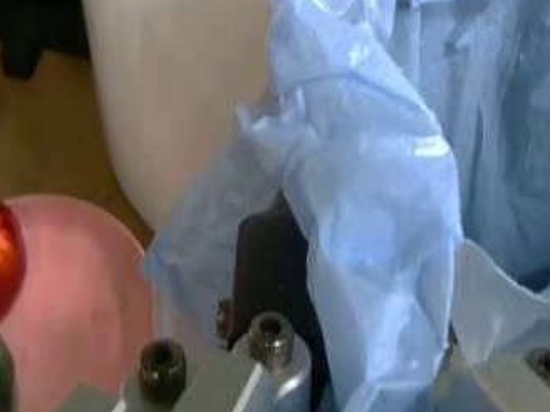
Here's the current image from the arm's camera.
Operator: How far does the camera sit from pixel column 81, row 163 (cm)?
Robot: 51.9 centimetres
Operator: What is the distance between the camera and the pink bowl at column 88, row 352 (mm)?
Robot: 426 millimetres
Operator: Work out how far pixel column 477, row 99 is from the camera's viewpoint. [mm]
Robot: 180 millimetres
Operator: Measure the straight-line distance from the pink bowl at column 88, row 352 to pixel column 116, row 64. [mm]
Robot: 170 millimetres
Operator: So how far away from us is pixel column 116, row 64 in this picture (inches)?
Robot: 15.8 inches
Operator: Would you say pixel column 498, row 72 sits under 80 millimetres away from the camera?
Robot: no
